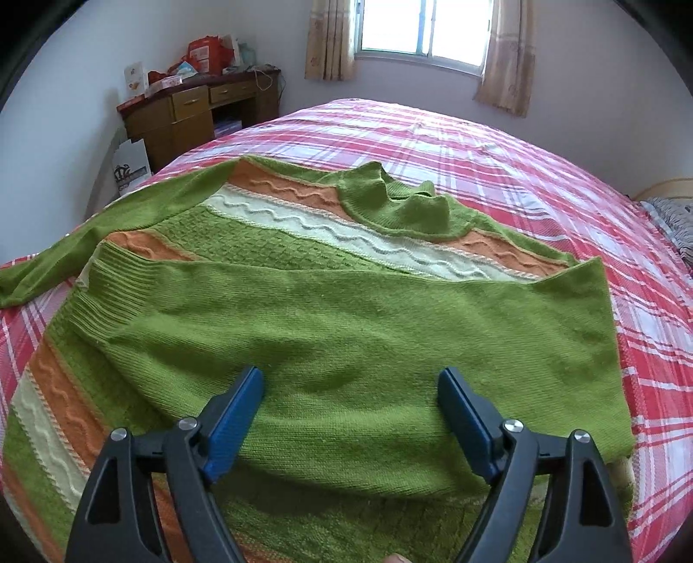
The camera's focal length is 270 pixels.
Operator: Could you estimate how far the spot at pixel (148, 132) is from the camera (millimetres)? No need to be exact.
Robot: 964 millimeters.
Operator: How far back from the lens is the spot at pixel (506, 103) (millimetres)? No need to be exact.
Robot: 1154 millimeters.
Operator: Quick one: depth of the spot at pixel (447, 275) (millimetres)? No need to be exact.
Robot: 171 millimeters.
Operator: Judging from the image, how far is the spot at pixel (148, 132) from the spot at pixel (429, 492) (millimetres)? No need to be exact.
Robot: 1789 millimeters.
